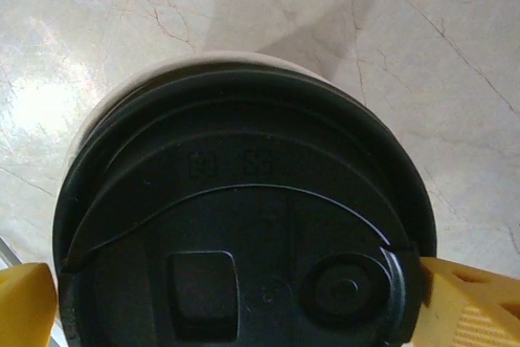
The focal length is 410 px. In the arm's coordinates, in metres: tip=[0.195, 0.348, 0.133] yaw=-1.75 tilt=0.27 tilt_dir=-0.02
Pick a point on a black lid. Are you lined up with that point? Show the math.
Black lid: pixel (244, 224)
Spot straight below the gripper: (226, 284)
Offset right in the picture: about 0.004 m
Offset up in the picture: about 0.019 m
Picture right, in the arm's axes = (cos(yaw), sin(yaw)) = (cos(-1.75), sin(-1.75)) = (-0.178, -0.984)
Picture up, in the arm's axes = (-sin(yaw), cos(yaw)) = (0.984, -0.178)
Move = offset right * picture right + offset up * picture up = 0.004 * (-0.178, -0.984) + 0.019 * (0.984, -0.178) = (0.018, -0.007) m
Goal = tip + move = (0.195, 0.348) + (0.018, -0.007) = (0.213, 0.341) m
Distance to move = sqrt(0.018^2 + (-0.007)^2) = 0.019 m
Lined up (within 0.02 m)? 0.019 < 0.02, so yes
